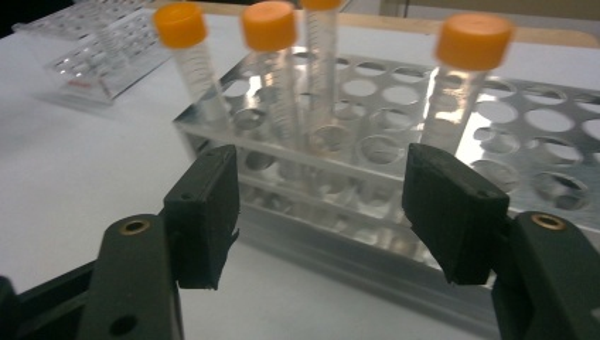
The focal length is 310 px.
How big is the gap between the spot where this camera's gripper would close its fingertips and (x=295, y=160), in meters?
0.040

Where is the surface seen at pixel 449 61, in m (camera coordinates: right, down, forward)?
(0.048, -0.035, 0.098)

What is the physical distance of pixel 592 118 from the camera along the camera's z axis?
0.144 meters

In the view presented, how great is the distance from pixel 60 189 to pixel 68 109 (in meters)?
0.123

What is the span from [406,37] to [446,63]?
324 millimetres

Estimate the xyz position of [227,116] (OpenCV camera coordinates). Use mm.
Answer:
(-39, -29, 167)

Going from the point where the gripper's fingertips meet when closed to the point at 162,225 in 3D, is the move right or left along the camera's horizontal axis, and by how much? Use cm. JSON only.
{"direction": "left", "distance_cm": 4.1}

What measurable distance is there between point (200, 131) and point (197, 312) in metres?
0.099

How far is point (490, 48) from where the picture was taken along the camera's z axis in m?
0.091

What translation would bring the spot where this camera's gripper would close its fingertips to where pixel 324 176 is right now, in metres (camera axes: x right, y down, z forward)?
(0.004, -0.005, 0.045)

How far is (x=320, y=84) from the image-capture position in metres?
0.175

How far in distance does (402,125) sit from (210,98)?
3.84 inches

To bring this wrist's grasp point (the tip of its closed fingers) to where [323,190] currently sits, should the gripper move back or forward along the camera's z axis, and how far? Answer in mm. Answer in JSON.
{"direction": "forward", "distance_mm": 49}

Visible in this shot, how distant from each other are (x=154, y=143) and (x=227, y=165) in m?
0.207

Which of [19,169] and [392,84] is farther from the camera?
[19,169]

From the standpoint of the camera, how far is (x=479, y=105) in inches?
6.24

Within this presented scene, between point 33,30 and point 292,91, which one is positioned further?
point 33,30

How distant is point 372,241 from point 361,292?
29mm

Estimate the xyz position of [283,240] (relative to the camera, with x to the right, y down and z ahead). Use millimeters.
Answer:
(-10, 44, 196)

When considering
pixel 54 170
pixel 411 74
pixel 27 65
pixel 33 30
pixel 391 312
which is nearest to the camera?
pixel 391 312

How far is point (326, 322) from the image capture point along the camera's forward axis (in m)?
0.160

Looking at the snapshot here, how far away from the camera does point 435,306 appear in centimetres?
16.2

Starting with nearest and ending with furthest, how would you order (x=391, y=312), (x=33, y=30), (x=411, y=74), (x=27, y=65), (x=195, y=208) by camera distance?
(x=195, y=208) < (x=391, y=312) < (x=411, y=74) < (x=33, y=30) < (x=27, y=65)

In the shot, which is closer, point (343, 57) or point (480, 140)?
point (480, 140)

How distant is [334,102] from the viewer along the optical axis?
6.65 inches

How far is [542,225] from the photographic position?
67 mm

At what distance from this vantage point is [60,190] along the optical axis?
0.777ft
